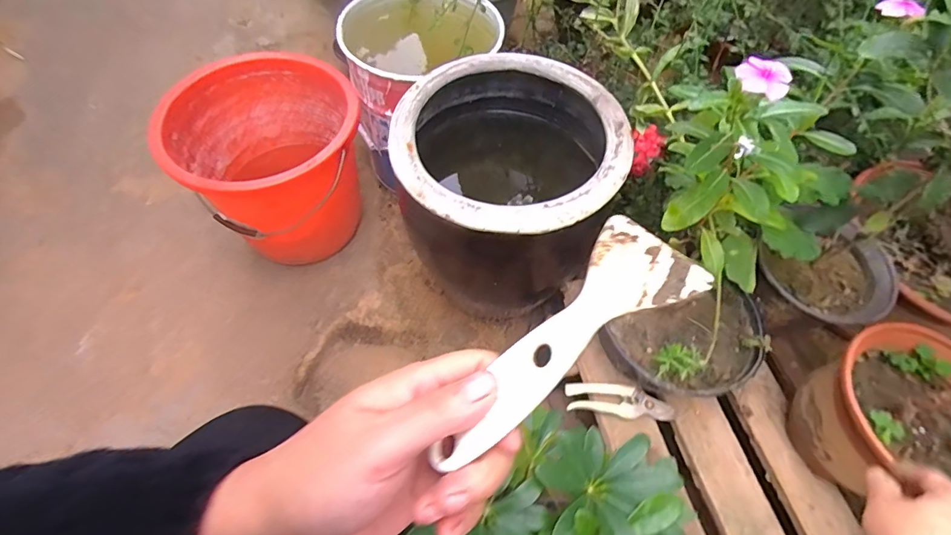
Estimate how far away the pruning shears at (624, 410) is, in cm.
65.2
